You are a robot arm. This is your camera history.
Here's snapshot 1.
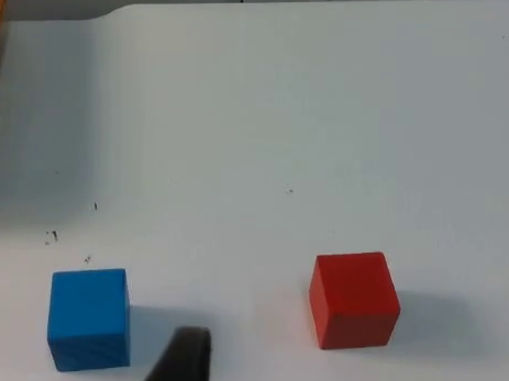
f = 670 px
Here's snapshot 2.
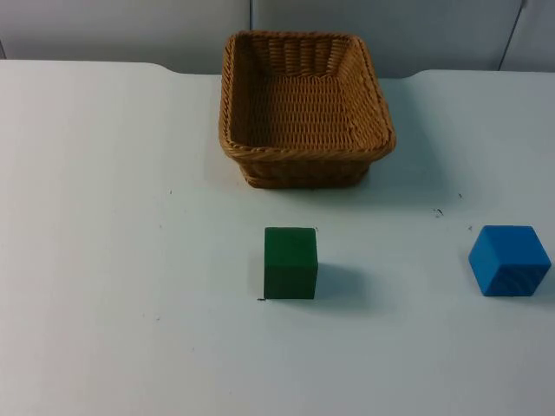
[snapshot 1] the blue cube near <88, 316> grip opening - 5 cm.
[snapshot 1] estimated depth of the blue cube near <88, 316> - 43 cm.
